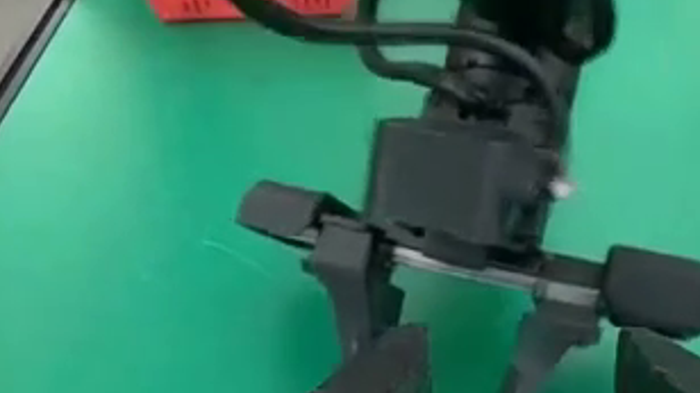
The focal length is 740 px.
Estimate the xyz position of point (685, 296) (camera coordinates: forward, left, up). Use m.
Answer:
(0.243, -0.118, -0.035)

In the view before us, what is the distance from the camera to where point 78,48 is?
50.8cm

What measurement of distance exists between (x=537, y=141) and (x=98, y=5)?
1.311 feet

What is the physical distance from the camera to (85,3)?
1.796 feet

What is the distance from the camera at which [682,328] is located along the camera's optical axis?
24.3 cm

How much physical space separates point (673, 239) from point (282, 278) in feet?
0.65

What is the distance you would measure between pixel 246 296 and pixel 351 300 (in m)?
0.09

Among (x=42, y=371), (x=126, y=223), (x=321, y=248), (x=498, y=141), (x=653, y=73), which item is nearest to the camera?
(x=498, y=141)

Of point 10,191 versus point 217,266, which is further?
point 10,191

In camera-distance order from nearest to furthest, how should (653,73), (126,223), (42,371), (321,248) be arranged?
(321,248) < (42,371) < (126,223) < (653,73)

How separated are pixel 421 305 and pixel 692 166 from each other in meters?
0.18

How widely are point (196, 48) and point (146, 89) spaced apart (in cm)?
4.9

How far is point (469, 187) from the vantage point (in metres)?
0.23

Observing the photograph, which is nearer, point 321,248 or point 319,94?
point 321,248

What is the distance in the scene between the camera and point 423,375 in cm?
9.4

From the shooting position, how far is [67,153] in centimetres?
43.7

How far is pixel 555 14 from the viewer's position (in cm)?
24.9

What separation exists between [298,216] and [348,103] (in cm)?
17.5

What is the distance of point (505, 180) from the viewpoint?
0.760 feet

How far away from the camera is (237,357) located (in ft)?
1.08

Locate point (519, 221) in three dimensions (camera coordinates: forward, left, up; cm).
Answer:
(24.9, -5.9, -0.9)

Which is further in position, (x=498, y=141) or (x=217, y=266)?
(x=217, y=266)

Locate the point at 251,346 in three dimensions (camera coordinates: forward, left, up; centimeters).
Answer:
(33.5, 4.3, -6.7)
